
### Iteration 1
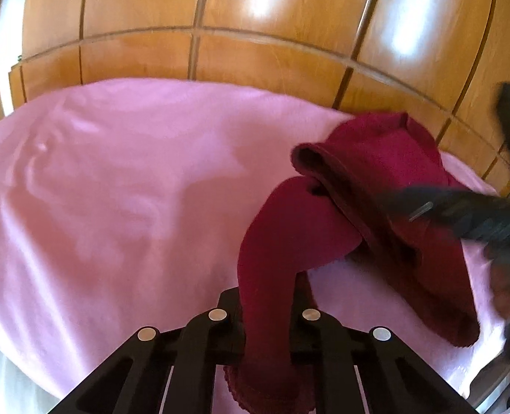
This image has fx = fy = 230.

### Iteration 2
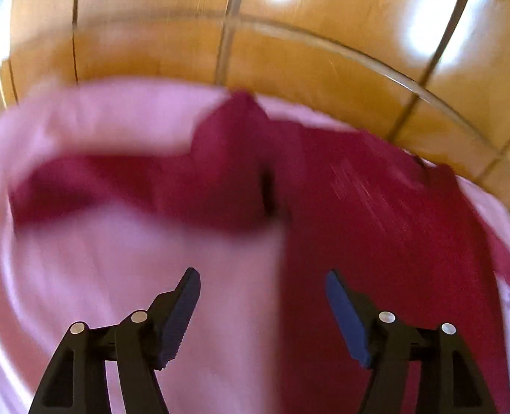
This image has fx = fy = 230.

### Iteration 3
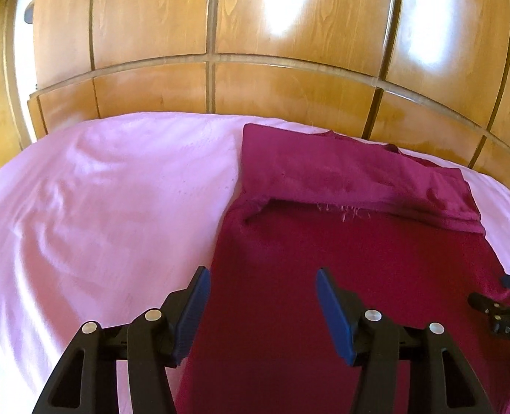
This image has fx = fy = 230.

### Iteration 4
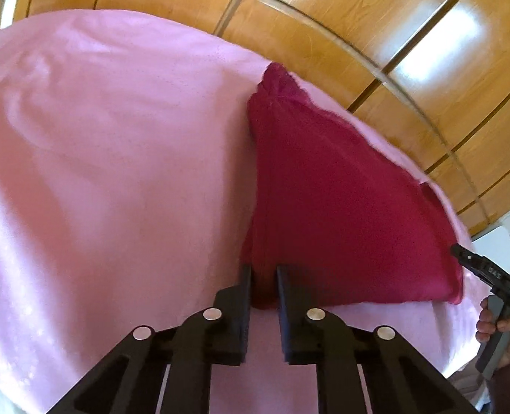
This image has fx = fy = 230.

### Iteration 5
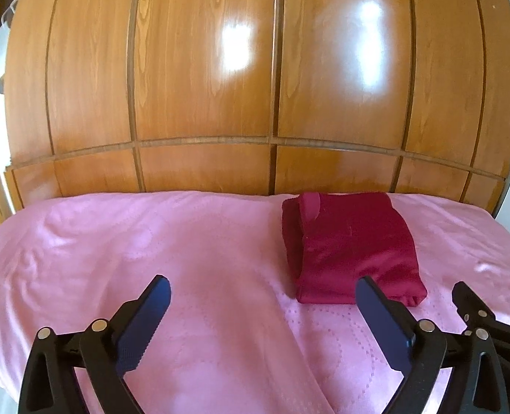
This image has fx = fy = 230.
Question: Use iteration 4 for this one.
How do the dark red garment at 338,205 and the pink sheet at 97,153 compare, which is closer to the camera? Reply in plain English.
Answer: In the depth comparison of the dark red garment at 338,205 and the pink sheet at 97,153, the closer one is the pink sheet.

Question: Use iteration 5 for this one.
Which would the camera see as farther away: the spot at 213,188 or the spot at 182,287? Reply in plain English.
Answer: Comparing the spot at 182,287 and the spot at 213,188, the more distant object is the spot at 213,188.

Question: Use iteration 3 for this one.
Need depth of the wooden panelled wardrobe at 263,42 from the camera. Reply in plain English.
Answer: The distance from the camera to the wooden panelled wardrobe at 263,42 is 14.9in.

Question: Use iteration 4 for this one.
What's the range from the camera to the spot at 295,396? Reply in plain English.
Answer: The spot at 295,396 is at a depth of 3.7in.

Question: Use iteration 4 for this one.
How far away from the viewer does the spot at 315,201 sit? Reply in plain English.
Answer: The spot at 315,201 is at a depth of 6.4in.

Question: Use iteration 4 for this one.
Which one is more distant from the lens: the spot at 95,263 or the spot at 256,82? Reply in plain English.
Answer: As for the spot at 95,263 and the spot at 256,82, the farther away is the spot at 256,82.

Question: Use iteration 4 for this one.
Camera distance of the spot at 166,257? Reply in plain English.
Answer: The depth of the spot at 166,257 is 4.4in.

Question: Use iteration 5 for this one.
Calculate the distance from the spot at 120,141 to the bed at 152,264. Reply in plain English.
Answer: Going straight from the spot at 120,141 to the bed at 152,264 covers 14.9in.

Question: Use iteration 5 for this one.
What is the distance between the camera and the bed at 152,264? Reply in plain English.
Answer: The depth of the bed at 152,264 is 11.8in.

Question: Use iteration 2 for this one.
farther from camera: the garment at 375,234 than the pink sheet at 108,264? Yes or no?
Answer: yes

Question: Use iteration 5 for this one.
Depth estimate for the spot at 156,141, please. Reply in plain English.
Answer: Seen from the camera, the spot at 156,141 lies at a depth of 19.9in.

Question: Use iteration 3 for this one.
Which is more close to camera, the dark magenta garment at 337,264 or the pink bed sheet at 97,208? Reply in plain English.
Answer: The nearer to the camera, of the dark magenta garment at 337,264 and the pink bed sheet at 97,208, is the dark magenta garment.

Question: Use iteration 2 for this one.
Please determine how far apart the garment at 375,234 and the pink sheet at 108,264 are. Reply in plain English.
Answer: Taking depth into account, the garment at 375,234 and the pink sheet at 108,264 are 10.2in apart.

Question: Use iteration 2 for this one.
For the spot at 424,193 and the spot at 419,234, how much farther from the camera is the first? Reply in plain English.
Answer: The distance from the camera to the spot at 424,193 exceeds that to the spot at 419,234 by 2.0in.

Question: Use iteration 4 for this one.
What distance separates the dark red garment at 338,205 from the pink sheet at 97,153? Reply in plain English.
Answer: The real-world distance between the dark red garment at 338,205 and the pink sheet at 97,153 is approximately 7.1in.

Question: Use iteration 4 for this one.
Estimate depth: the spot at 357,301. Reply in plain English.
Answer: The estimated depth of the spot at 357,301 from the camera is 5.8in.

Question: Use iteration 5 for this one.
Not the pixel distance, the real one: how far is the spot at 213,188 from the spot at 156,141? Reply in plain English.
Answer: The straight-line distance between the spot at 213,188 and the spot at 156,141 is 7.4in.

